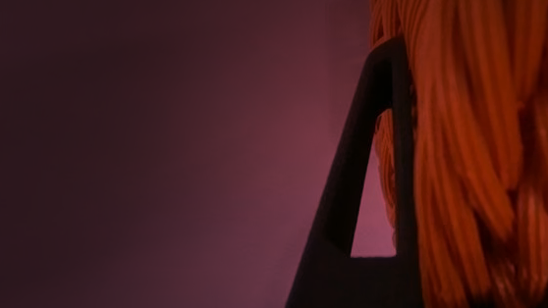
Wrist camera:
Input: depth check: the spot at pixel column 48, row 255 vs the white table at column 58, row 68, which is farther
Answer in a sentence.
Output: For the spot at pixel column 48, row 255 versus the white table at column 58, row 68, the deeper object is the spot at pixel column 48, row 255.
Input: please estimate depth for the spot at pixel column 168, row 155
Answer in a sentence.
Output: The z-distance from the camera to the spot at pixel column 168, row 155 is 0.169 metres.
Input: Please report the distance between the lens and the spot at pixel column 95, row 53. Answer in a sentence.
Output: The spot at pixel column 95, row 53 is at a depth of 0.148 metres.
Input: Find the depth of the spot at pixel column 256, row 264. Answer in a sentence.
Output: In this image, the depth of the spot at pixel column 256, row 264 is roughly 0.201 metres.
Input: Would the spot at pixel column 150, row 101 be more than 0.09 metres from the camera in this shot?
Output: Yep.
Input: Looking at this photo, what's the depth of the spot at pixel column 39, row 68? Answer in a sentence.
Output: The depth at the spot at pixel column 39, row 68 is 0.146 metres.
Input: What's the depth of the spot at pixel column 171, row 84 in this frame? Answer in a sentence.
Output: Along the camera's viewing axis, the spot at pixel column 171, row 84 is 0.158 metres out.
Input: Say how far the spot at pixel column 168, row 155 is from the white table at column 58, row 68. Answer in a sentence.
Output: The white table at column 58, row 68 lies at a distance from the spot at pixel column 168, row 155 of about 0.035 metres.
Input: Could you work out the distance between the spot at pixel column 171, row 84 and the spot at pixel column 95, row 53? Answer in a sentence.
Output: Measured point to point, the spot at pixel column 171, row 84 and the spot at pixel column 95, row 53 are 0.019 metres apart.
